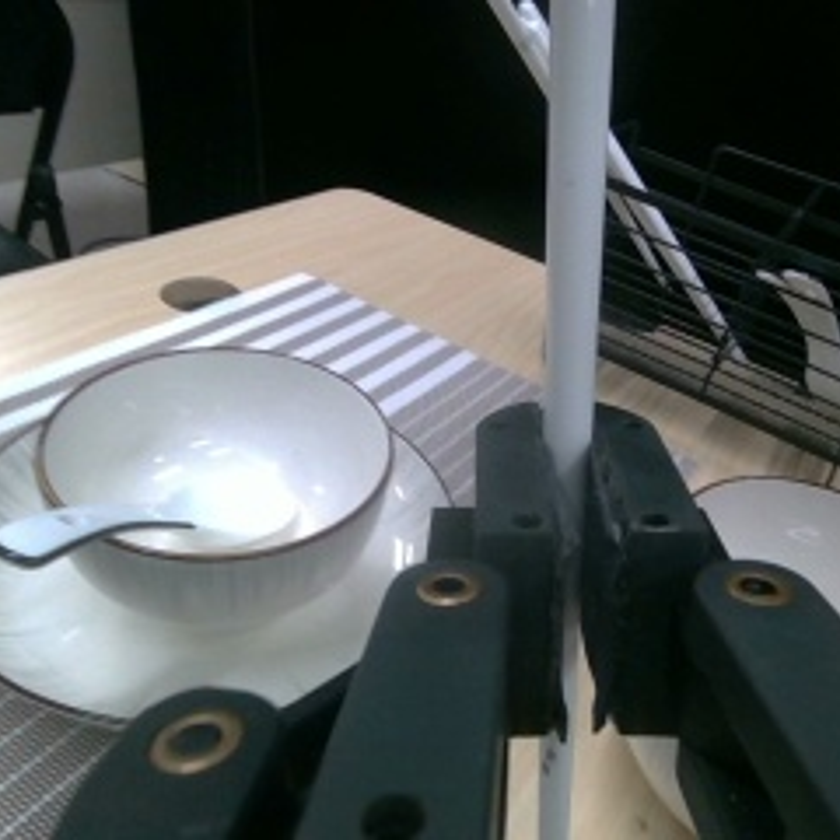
<question>Does the bowl at (232,439) measure under 20 centimeters across?
Options: No | Yes</question>
<answer>Yes</answer>
<question>What horizontal direction, left or right, takes the bowl at (232,439) to the plate at (92,656) in this picture?
Options: right | left</question>
<answer>left</answer>
<question>vertically in the picture, does the plate at (92,656) go down or up to reach the bowl at (232,439)?
Options: down | up</question>
<answer>up</answer>
